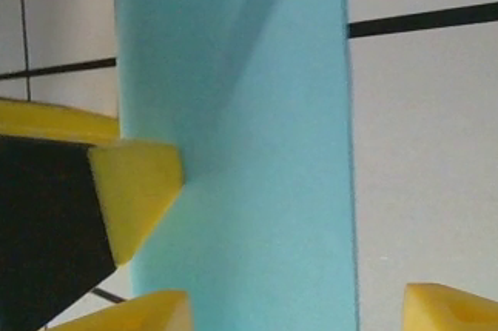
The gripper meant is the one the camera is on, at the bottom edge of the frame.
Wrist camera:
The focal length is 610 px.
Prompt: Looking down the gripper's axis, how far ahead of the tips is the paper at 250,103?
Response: approx. 98 millimeters

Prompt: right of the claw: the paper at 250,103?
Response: no

